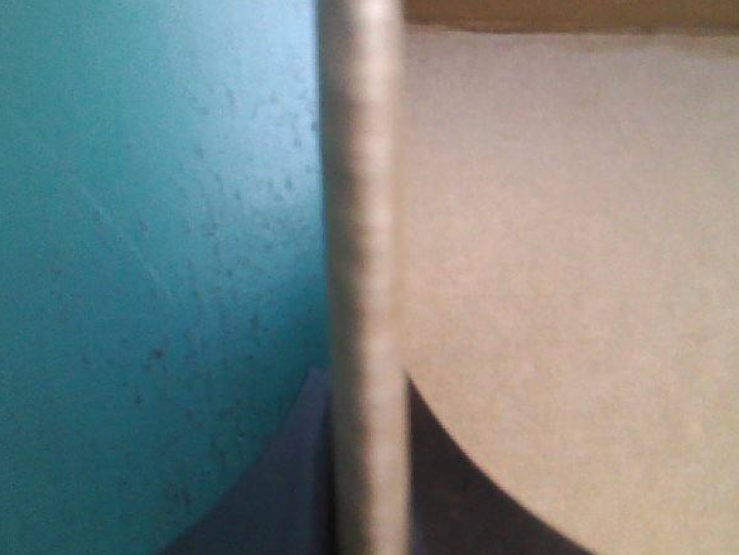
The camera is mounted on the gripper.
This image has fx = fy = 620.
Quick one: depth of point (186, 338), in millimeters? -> 250 millimeters.
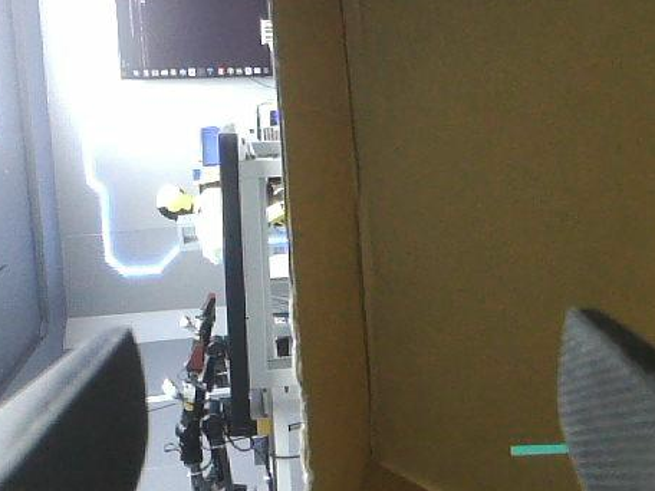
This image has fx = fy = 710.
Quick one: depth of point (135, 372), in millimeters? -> 117 millimeters.
